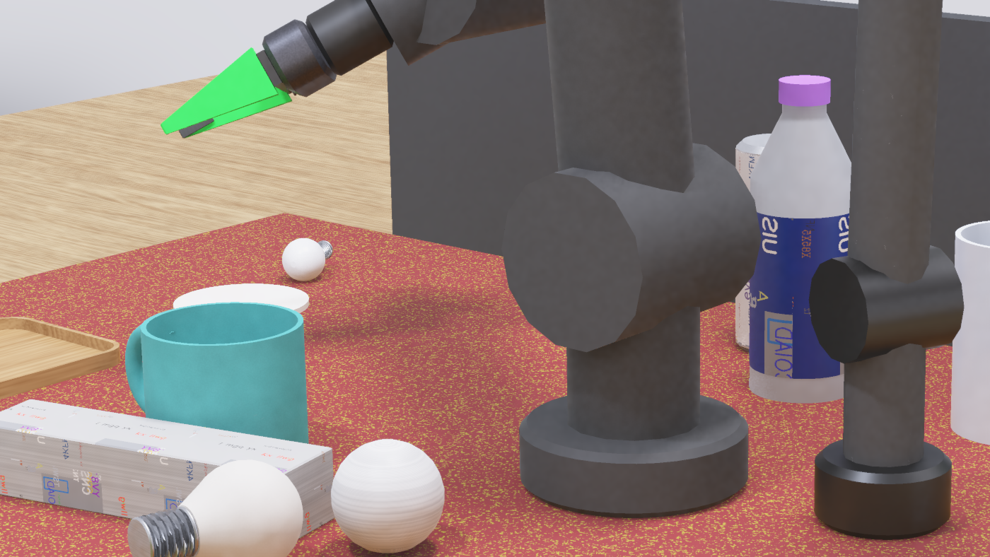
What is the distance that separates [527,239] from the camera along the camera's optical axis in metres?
1.29

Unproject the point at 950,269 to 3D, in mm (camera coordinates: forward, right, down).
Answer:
(1244, 227, -4)

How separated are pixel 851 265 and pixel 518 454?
254 millimetres

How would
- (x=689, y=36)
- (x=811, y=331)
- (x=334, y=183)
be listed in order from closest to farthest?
(x=811, y=331) < (x=689, y=36) < (x=334, y=183)

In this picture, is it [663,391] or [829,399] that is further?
[829,399]

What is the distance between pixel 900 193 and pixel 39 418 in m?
0.48

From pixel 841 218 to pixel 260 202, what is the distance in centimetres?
412.8

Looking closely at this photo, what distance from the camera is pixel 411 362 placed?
5.168 ft

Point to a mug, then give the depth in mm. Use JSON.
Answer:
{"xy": [223, 372], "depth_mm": 1327}

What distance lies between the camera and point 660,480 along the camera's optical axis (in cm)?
128.4

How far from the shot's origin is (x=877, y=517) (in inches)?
49.10

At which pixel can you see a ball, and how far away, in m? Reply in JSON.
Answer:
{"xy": [387, 496], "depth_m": 1.220}

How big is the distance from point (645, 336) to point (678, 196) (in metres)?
0.07

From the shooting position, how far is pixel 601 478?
1.29m

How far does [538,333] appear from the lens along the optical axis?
5.359 feet

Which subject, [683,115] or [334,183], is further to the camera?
[334,183]

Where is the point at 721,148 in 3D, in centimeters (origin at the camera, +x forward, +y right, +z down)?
(184.7, 16.8, -9.7)

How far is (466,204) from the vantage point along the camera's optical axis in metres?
2.04

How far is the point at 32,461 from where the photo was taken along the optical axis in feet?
4.37
